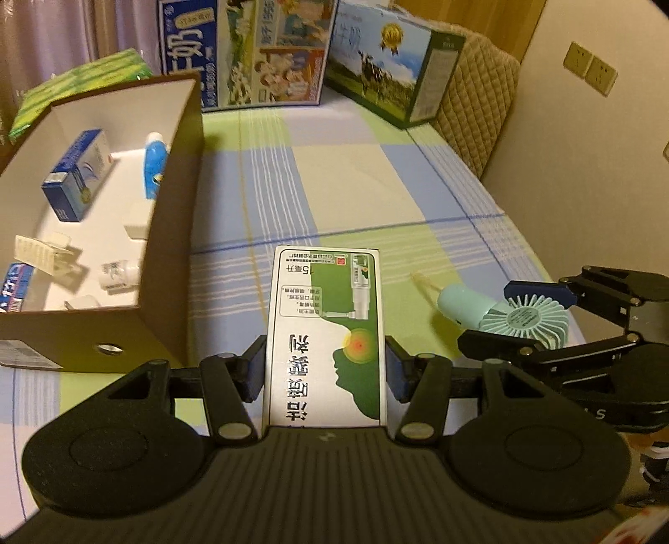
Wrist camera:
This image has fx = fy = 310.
please estimate depth for the blue carton seen at x=77, y=180
Use inches.
Answer:
Around 11.2 inches.
please estimate depth for point x=378, y=191
Use inches.
Answer:
Around 16.4 inches.
please estimate depth for the brown open box seen at x=167, y=234
Use inches.
Answer:
Around 8.6 inches.
please estimate depth for point x=75, y=232
Use inches.
Answer:
Around 11.6 inches.
please estimate depth for point x=559, y=180
Use inches.
Answer:
Around 27.8 inches.
